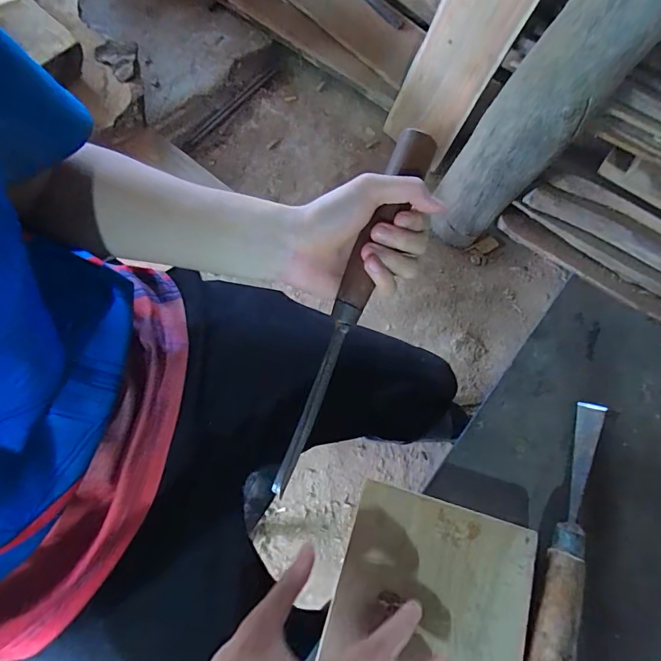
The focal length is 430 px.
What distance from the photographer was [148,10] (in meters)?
1.503

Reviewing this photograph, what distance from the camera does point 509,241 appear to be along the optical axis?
1144 millimetres

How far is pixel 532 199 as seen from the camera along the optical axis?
108.2cm

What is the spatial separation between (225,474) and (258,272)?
239 millimetres

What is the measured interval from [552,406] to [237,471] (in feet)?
1.048

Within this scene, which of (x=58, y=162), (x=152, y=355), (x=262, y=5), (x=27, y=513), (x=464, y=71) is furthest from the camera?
(x=262, y=5)

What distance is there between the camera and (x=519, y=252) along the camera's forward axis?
3.788 feet

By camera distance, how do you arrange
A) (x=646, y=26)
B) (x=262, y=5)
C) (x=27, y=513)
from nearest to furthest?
(x=27, y=513), (x=646, y=26), (x=262, y=5)

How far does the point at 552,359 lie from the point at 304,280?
26.2 centimetres

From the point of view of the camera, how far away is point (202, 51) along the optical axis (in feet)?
4.525

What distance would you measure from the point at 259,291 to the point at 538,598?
1.283 feet

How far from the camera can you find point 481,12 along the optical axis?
3.186ft

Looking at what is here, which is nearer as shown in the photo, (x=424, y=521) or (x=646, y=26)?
(x=424, y=521)

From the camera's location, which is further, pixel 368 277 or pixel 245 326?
pixel 245 326

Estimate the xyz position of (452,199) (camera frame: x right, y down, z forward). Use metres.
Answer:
(0.342, -0.369, 1.147)

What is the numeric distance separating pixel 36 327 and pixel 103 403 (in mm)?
86

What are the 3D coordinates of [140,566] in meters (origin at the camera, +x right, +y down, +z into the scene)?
(-0.172, 0.213, 0.430)

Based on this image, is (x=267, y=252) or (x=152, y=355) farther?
(x=152, y=355)

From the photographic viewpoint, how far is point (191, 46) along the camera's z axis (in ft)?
4.649

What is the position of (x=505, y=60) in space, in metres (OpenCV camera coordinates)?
(0.465, -0.721, 1.049)

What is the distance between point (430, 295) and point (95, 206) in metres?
0.986

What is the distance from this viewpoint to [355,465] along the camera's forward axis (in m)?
1.093

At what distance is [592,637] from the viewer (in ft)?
1.166
